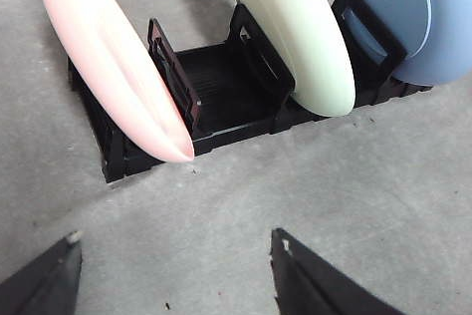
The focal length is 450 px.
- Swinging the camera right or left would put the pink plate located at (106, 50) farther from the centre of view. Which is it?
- right
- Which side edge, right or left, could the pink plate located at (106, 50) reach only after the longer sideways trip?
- right
